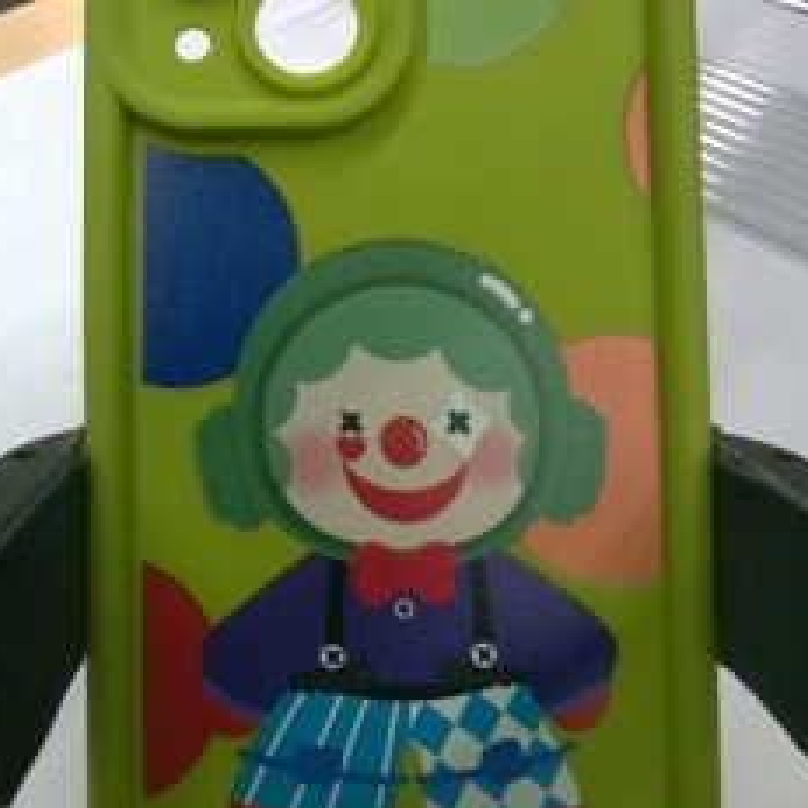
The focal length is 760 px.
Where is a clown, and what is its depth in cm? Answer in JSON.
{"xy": [414, 662], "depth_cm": 8.2}
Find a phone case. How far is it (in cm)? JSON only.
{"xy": [397, 410], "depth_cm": 8.3}
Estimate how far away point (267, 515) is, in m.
0.08
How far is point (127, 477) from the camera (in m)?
0.08
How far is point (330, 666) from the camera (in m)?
0.08
